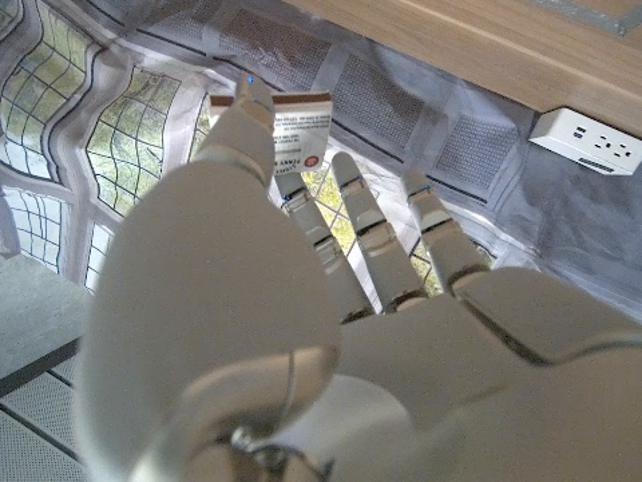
range to the spot at [462, 209] = 59.2 cm.
the spot at [339, 141] distance from lens = 57.2 cm.
Euclidean the spot at [488, 58]–the spot at [577, 206] = 30.1 cm.
